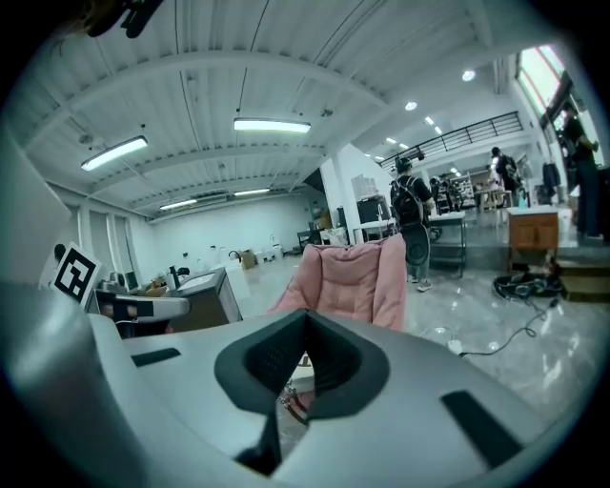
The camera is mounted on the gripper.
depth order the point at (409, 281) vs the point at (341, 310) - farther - the point at (409, 281)
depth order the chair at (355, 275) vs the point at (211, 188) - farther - the point at (211, 188)
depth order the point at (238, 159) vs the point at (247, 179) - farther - the point at (247, 179)
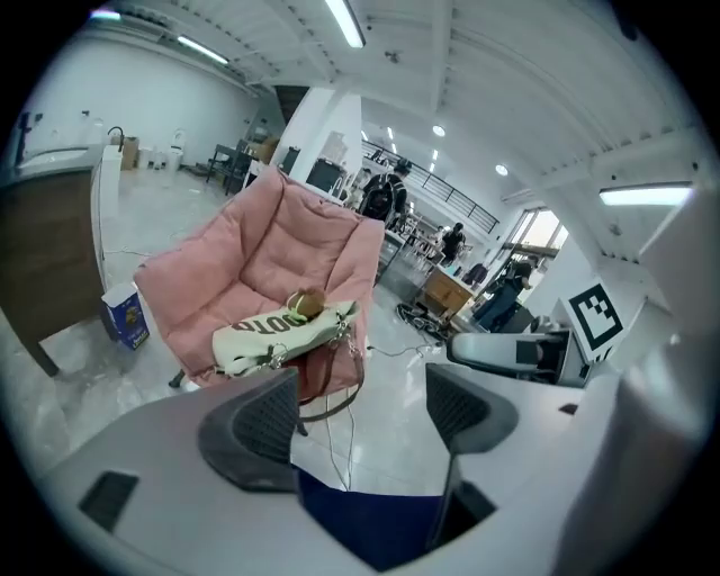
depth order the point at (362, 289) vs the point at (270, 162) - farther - the point at (270, 162)
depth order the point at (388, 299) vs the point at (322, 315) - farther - the point at (388, 299)
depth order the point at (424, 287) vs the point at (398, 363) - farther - the point at (424, 287)
